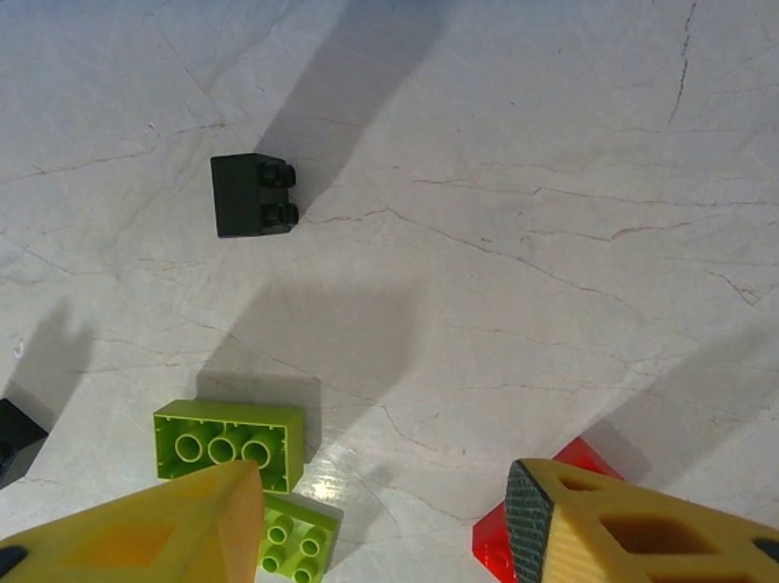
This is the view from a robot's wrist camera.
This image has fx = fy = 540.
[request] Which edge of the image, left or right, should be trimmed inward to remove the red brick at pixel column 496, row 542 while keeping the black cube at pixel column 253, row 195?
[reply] Right
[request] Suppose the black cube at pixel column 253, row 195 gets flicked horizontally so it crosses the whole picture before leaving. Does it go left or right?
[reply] Right
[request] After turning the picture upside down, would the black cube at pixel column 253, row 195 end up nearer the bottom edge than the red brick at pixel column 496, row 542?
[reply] Yes
